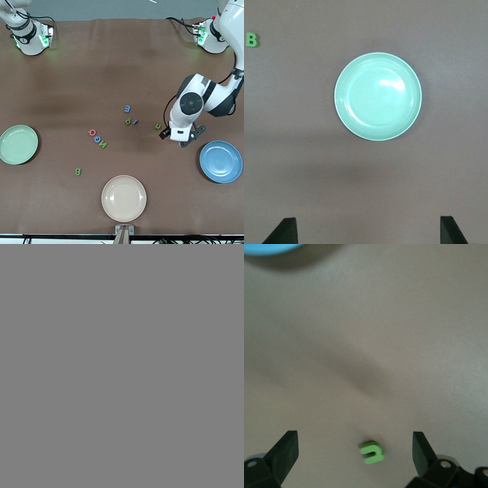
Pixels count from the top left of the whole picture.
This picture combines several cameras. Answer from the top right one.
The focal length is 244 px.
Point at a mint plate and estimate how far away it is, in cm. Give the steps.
Location: (378, 96)
Endpoints: (347, 65), (409, 128)
Size in the image = sqrt((409 - 347)^2 + (128 - 65)^2) = 88 px
Actual size: about 20.0 cm
Distance = focal length * actual size / size in the image = 244 * 20.0 / 88 = 55.5 cm
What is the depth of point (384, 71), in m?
0.557
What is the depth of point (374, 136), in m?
0.566
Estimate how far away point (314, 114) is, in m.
0.583
